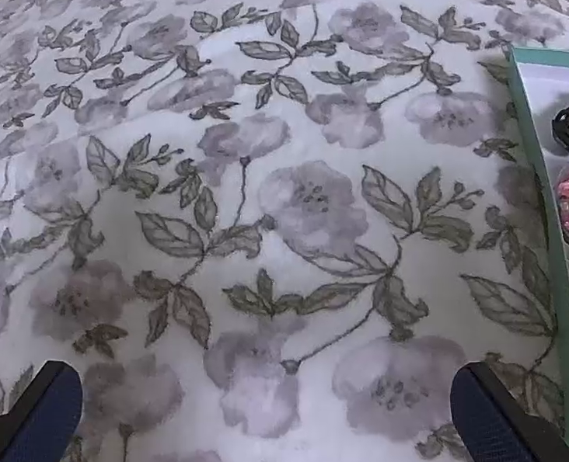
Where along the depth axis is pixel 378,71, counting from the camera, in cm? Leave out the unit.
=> 36.8
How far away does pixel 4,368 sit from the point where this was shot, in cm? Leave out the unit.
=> 27.5
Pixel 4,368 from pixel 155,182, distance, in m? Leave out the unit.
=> 0.174
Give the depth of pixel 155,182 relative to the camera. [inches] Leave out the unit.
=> 13.4
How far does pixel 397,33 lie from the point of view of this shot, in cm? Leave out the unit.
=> 39.3
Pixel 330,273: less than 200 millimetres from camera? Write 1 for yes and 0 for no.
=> 0
